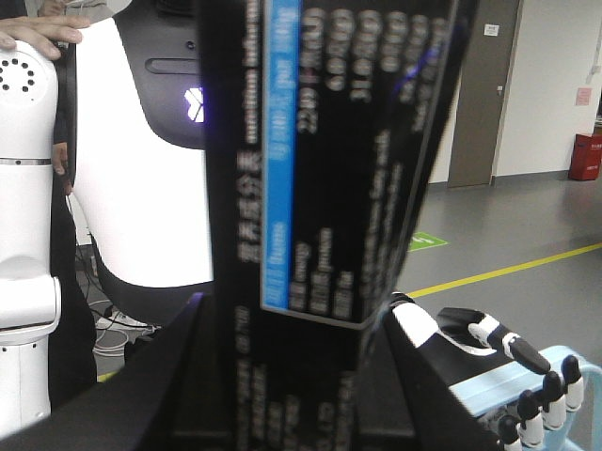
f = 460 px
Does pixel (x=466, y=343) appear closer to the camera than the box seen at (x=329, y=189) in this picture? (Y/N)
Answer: N
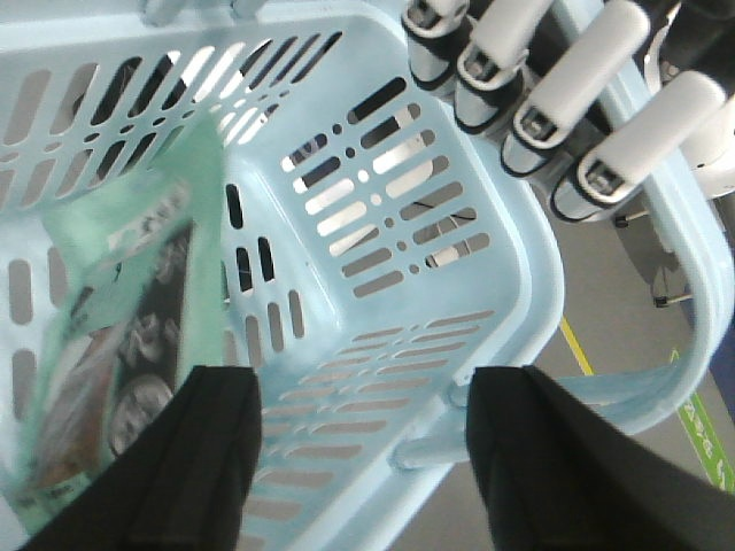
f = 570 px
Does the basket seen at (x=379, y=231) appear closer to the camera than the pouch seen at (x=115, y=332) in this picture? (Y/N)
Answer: N
